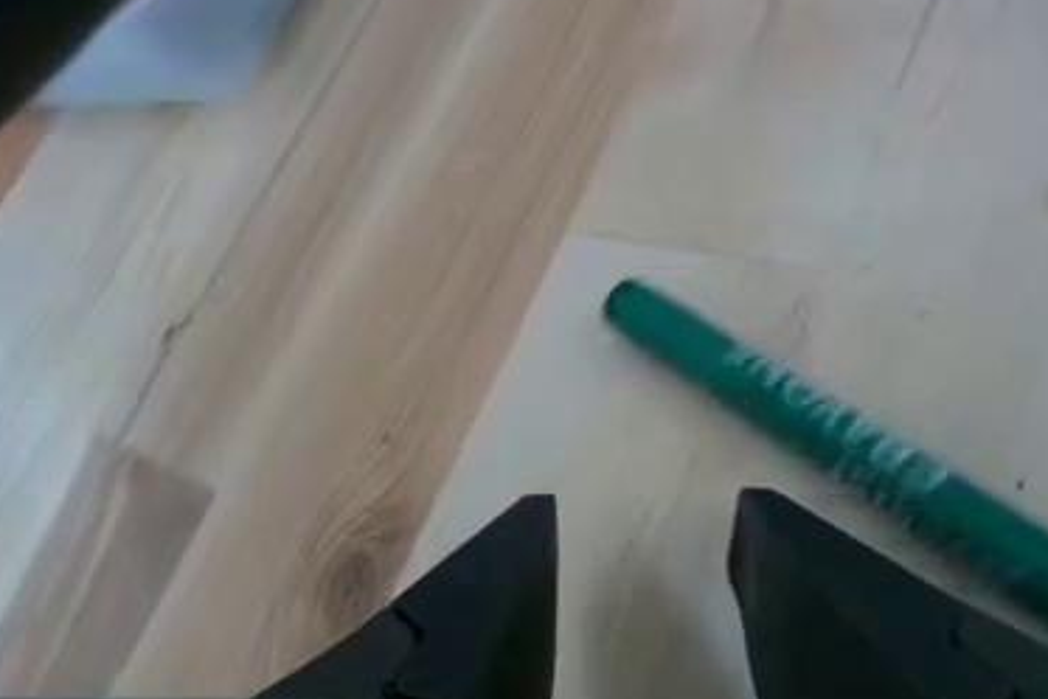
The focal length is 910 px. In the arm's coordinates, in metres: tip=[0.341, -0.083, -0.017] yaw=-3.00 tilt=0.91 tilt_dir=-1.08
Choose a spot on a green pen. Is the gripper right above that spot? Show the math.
Green pen: pixel (903, 489)
Where the gripper would land: (666, 548)
Offset right in the picture: about 0.029 m
Offset up in the picture: about 0.001 m
Picture right, in the arm's axes = (cos(yaw), sin(yaw)) = (cos(-3.00), sin(-3.00)) = (-0.990, -0.141)
Picture up, in the arm's axes = (-sin(yaw), cos(yaw)) = (0.141, -0.990)
Move = offset right * picture right + offset up * picture up = 0.029 * (-0.990, -0.141) + 0.001 * (0.141, -0.990) = (-0.029, -0.005) m
Goal = tip + move = (0.341, -0.083) + (-0.029, -0.005) = (0.312, -0.088) m
Length of the move = sqrt((-0.029)^2 + (-0.005)^2) = 0.029 m
Lined up (within 0.02 m)? 0.029 >= 0.02, so no
